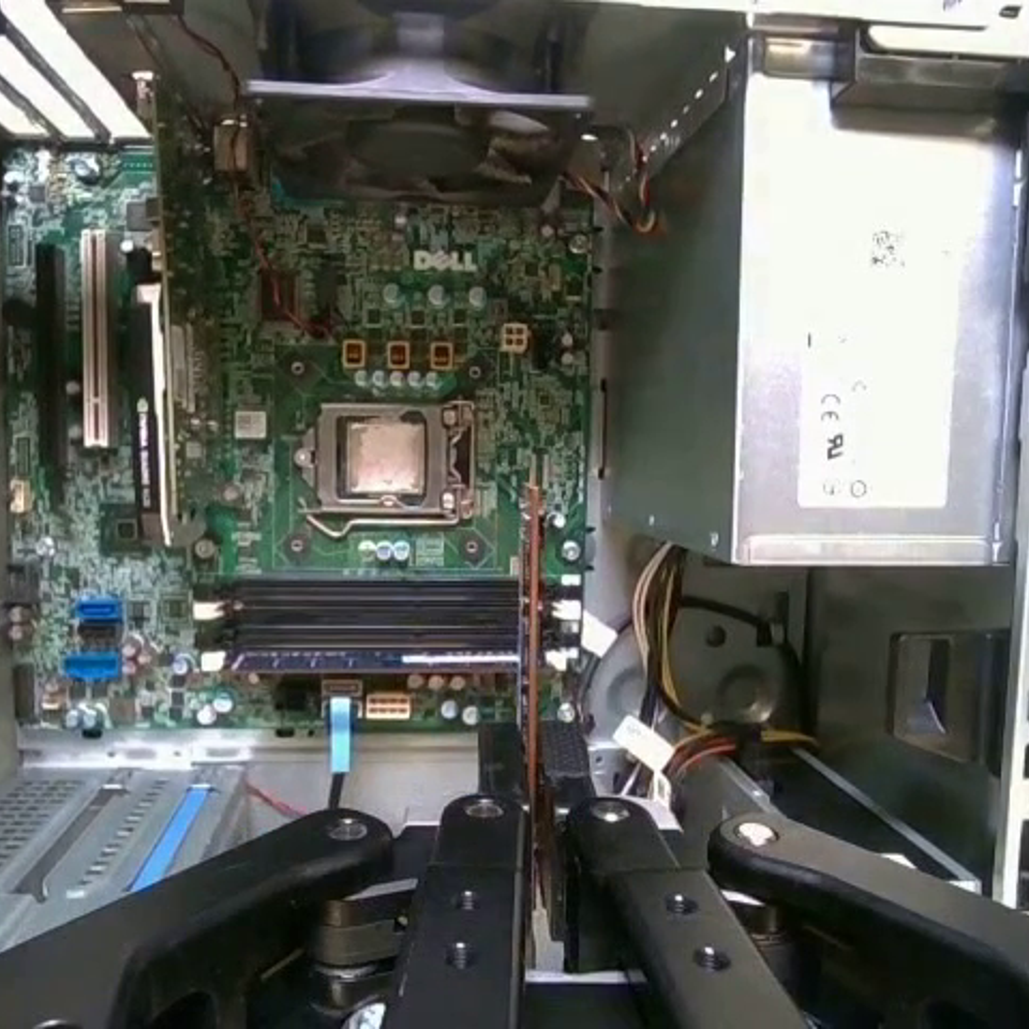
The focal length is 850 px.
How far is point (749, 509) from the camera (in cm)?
23.1
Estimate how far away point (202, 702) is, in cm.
36.8
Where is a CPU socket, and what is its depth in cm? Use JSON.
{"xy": [382, 461], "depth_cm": 36.0}
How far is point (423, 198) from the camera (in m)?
0.310
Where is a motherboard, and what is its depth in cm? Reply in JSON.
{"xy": [292, 412], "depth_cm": 36.0}
